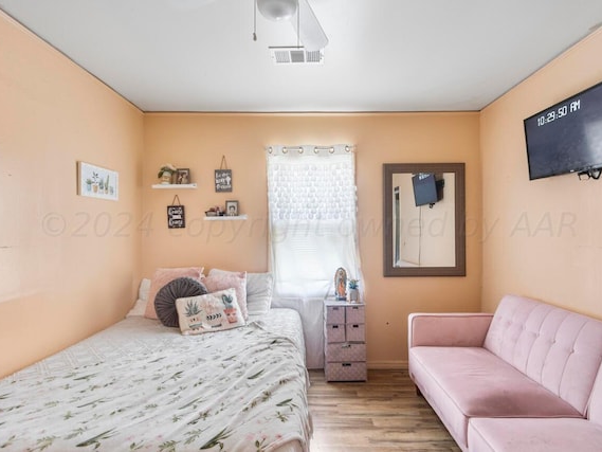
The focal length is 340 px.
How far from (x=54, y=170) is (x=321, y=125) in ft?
7.52

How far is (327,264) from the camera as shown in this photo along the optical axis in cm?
344

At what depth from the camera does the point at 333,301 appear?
3.25 metres

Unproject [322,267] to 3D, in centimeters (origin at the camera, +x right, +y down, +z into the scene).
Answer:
(22, 42, 344)

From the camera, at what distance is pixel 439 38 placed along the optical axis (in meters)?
2.11

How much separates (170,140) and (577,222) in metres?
3.49

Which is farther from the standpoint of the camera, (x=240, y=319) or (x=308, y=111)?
(x=308, y=111)

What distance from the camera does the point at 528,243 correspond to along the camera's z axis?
8.81 ft

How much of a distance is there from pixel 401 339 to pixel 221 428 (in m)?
2.52

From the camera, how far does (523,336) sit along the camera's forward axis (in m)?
2.29

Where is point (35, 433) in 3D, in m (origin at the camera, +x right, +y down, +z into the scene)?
(-1.00, 0.78, 1.30)

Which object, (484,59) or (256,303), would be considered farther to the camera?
(256,303)

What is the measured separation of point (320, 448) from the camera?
2.17 m

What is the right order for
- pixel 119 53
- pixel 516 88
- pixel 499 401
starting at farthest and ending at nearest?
pixel 516 88 > pixel 119 53 > pixel 499 401

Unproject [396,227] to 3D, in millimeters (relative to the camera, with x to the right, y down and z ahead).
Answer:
(969, 11, 3424)

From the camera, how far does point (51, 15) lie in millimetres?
1907

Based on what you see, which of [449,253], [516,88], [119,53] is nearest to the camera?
[119,53]

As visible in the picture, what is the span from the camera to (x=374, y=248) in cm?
346

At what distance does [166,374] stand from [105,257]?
147 centimetres

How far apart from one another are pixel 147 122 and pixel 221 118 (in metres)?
0.75

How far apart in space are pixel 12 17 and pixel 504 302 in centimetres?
375

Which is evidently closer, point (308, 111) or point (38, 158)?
point (38, 158)

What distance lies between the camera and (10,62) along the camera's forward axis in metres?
1.94
